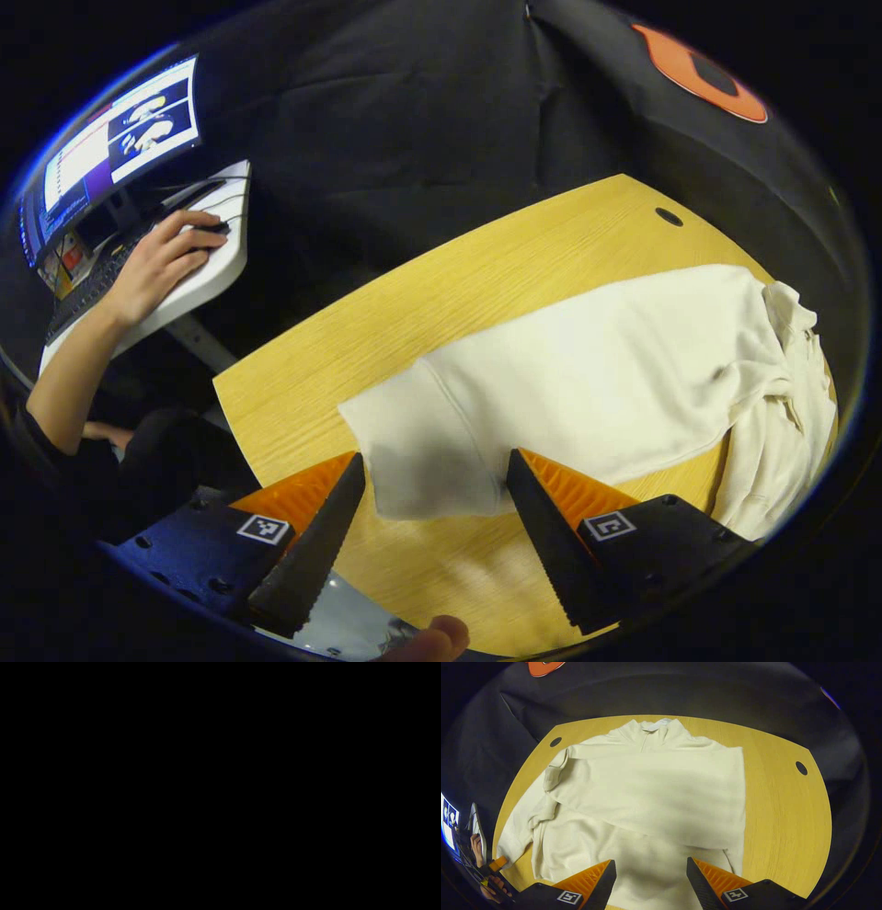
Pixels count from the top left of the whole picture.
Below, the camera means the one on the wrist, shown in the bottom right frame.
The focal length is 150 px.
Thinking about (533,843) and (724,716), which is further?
(724,716)

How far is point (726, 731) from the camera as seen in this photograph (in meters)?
0.38

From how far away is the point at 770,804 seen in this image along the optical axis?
245 mm

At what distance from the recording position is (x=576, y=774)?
293 mm

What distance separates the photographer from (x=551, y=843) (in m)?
0.19

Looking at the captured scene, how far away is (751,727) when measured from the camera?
0.39 metres

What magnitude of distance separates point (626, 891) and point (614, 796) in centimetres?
19.5

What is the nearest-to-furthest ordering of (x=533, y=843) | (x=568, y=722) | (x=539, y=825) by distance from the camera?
1. (x=533, y=843)
2. (x=539, y=825)
3. (x=568, y=722)

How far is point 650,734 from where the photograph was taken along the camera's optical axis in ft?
1.20

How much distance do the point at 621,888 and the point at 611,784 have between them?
219mm

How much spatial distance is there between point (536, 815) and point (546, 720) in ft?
1.96

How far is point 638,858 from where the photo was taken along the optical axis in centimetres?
18.4

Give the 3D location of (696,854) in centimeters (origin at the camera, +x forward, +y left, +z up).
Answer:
(19.6, -5.6, -11.9)

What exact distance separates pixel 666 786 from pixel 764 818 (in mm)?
214

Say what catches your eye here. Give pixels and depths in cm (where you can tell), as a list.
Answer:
- cream garment [650,811]: 23.7 cm
- wooden table [781,811]

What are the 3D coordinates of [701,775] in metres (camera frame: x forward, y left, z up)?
(0.276, -0.079, 0.023)

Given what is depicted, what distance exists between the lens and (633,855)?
186mm

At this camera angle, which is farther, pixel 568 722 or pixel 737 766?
pixel 568 722
